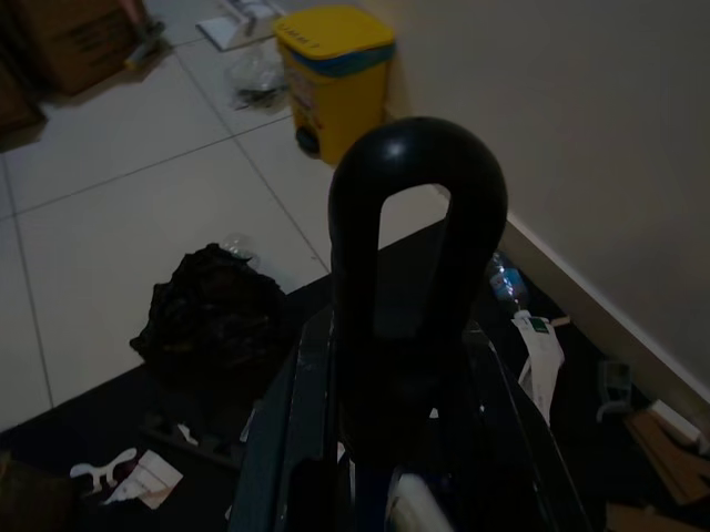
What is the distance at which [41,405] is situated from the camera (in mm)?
701

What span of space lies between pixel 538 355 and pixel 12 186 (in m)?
1.13

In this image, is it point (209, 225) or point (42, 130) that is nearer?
point (209, 225)

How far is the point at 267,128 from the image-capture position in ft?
3.59

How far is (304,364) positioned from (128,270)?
2.905 feet

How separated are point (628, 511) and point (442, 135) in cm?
71.5

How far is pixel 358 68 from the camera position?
86.1 centimetres

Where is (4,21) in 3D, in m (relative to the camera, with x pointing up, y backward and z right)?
(0.561, -1.000, -0.802)

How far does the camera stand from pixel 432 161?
64 mm

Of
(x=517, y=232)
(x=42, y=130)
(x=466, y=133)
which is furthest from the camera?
(x=42, y=130)

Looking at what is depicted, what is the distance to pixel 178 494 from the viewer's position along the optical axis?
2.010 feet

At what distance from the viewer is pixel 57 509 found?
0.57m

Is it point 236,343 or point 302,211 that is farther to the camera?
point 302,211

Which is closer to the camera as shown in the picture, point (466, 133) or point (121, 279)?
point (466, 133)

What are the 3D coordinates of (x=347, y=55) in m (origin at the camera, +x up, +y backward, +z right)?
(0.400, -0.830, -0.017)

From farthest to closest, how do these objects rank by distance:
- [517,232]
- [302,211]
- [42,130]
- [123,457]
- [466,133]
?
1. [42,130]
2. [302,211]
3. [517,232]
4. [123,457]
5. [466,133]

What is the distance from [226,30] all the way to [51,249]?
2.841 feet

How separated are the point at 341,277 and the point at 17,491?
63.0 cm

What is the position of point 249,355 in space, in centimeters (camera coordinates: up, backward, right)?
(-13.1, -65.7, -16.0)

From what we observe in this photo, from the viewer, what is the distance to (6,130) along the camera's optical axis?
1.06 m

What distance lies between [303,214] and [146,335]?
0.39 m

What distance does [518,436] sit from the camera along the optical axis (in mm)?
68

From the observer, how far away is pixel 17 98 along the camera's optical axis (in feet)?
3.33
